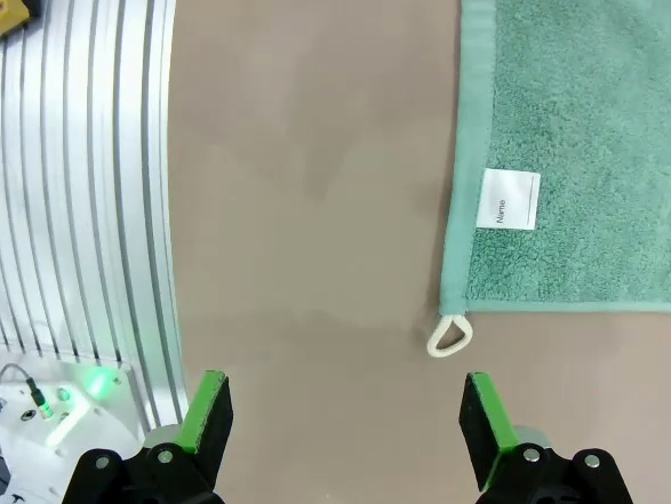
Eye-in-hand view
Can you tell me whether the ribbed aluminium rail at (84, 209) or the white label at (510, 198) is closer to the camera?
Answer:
The white label is closest.
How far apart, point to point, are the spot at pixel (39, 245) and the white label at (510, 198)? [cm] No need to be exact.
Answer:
The distance is about 43 cm.
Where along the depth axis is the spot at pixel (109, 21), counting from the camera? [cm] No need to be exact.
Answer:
Approximately 29 cm.
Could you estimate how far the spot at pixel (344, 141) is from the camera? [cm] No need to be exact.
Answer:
I'd estimate 20 cm.
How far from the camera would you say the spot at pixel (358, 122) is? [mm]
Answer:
About 195 mm from the camera.
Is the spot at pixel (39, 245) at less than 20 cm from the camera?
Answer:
no
